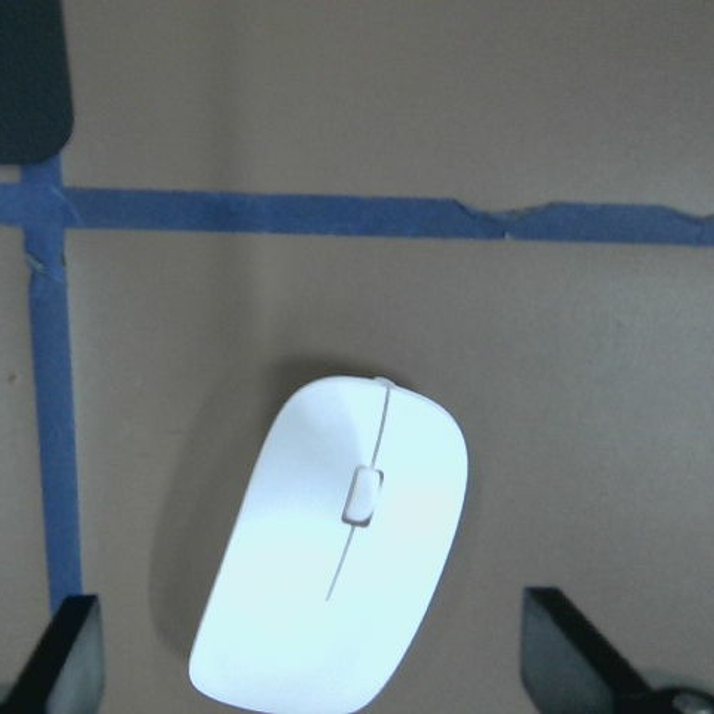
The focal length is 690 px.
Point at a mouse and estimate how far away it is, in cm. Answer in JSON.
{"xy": [323, 588], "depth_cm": 18.4}
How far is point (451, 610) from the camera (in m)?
0.211
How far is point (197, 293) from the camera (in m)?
0.176
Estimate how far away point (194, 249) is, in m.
0.172
